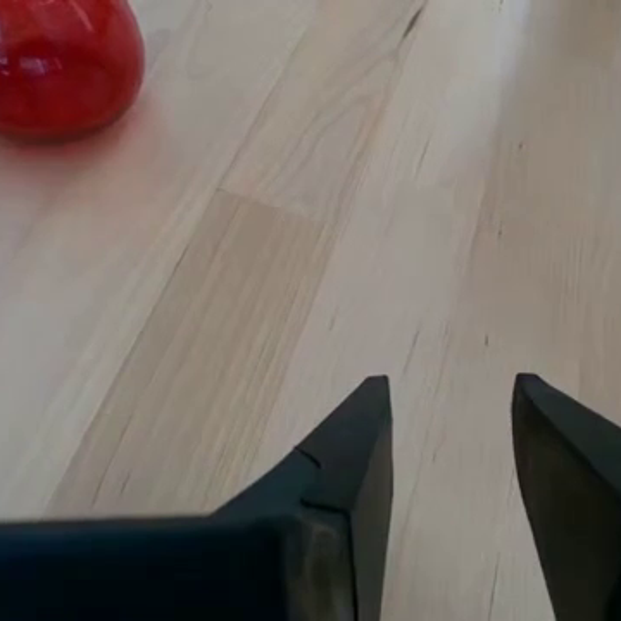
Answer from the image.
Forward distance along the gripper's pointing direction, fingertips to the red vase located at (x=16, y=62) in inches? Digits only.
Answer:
4
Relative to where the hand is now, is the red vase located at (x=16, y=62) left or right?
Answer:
left
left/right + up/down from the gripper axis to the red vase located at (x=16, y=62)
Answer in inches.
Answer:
left: 5, then up: 3
